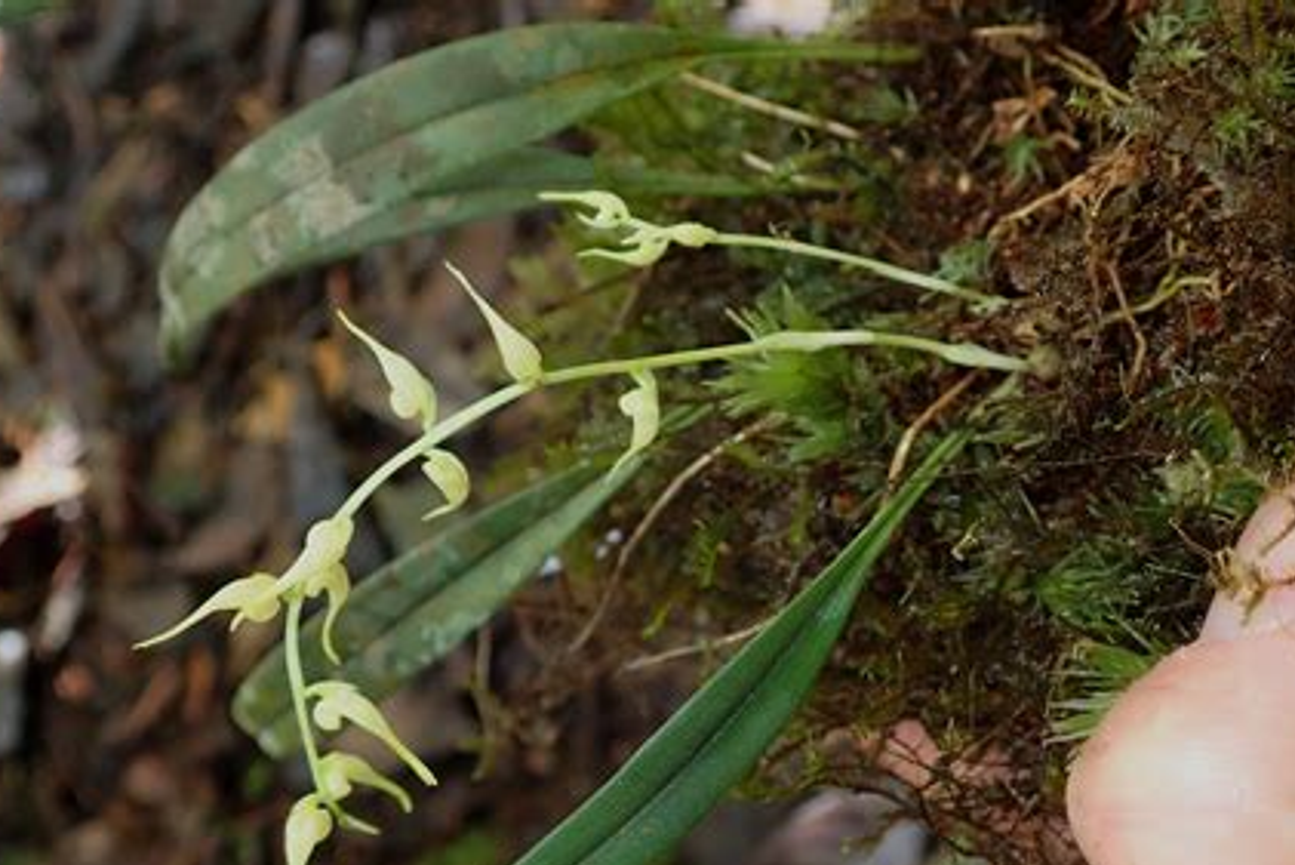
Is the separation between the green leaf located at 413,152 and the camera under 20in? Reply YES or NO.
YES
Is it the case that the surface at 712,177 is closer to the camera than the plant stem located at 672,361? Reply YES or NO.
NO
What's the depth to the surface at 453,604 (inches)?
11.0in
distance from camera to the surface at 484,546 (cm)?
27.7cm
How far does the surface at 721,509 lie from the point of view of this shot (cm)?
27.0cm
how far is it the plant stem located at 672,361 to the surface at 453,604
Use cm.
6.6cm
